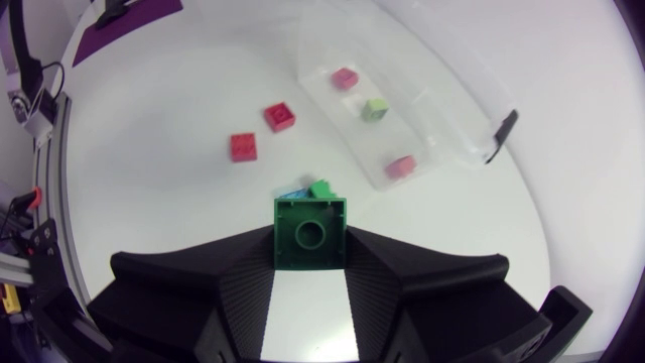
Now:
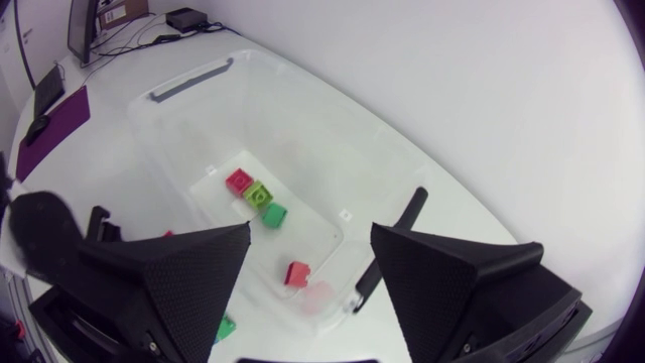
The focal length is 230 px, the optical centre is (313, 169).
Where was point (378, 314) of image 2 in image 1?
[444, 231]
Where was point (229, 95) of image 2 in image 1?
[363, 11]
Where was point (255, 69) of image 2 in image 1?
out of view
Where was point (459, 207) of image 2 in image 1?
[508, 175]
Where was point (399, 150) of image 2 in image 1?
[498, 86]
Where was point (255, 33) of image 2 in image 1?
out of view
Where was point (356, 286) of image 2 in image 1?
[495, 136]
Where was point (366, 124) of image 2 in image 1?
[478, 61]
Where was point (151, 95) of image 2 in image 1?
out of view
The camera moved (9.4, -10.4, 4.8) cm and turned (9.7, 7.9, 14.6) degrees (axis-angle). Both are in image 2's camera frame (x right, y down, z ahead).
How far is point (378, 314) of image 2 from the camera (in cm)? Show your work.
Match in image 1: (444, 231)
Lens distortion: too large to triangulate
Estimated depth: about 26.7 cm
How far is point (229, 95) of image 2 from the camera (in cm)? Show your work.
Match in image 1: (363, 11)
Lens distortion: too large to triangulate
Estimated depth: about 29.6 cm
